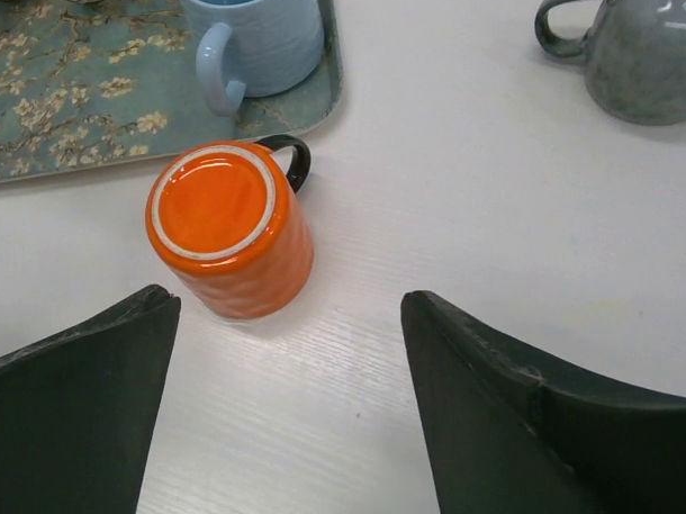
**Question:** If only the handle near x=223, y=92 can be moved, which way, right or left, should it go in the camera image to line up with the gripper?
**Answer:** right

**Question:** Turning the picture 90 degrees anticlockwise into portrait, which half would hold the handle, the top or bottom?
**Answer:** bottom

**Question:** Using screen coordinates where y increases downward, is the dy needed to move a cursor from the handle to the mug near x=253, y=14 positive or negative?
**Answer:** negative

